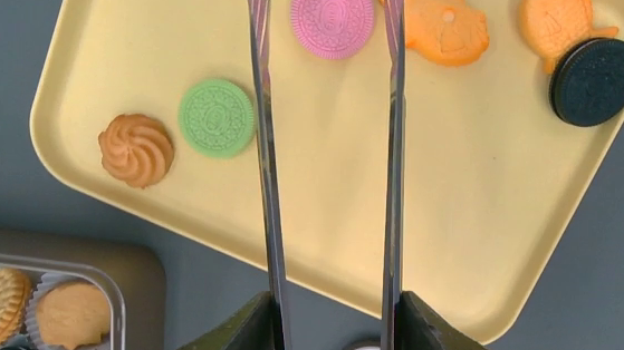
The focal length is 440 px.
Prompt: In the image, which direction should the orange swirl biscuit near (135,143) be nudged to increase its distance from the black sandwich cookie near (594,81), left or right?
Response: Left

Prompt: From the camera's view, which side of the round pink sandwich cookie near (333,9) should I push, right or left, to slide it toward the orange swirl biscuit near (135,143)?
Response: Right

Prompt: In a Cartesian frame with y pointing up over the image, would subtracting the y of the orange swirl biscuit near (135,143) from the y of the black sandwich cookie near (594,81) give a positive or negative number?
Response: Positive

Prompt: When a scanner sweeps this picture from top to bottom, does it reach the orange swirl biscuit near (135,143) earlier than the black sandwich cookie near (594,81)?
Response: No

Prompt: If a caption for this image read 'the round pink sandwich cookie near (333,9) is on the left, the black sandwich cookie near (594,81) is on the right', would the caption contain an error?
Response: No

